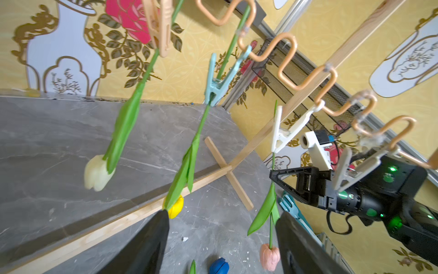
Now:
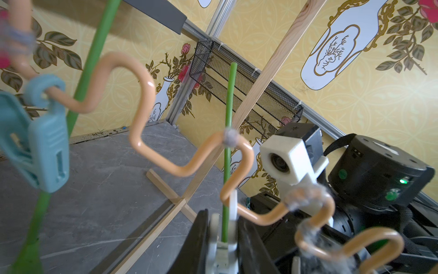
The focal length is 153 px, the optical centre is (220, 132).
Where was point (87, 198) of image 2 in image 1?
[167, 141]
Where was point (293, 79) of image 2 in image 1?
[360, 83]
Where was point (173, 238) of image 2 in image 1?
[217, 191]
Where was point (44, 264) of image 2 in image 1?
[145, 167]
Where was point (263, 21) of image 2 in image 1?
[336, 23]
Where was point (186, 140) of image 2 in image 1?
[236, 126]
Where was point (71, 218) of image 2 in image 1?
[159, 149]
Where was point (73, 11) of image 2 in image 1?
[188, 9]
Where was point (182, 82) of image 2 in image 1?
[242, 75]
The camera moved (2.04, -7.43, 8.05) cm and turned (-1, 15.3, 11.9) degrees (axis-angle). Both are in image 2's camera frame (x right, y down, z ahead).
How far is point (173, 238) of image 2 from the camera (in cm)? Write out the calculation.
Same point in image 1: (217, 191)
Lens distortion: small, but non-square pixels can throw off triangulation
Estimated depth ≈ 37.7 cm
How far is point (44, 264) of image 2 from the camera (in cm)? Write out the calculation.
Same point in image 1: (145, 167)
Lens distortion: small, but non-square pixels can throw off triangulation
Estimated depth ≈ 24.4 cm
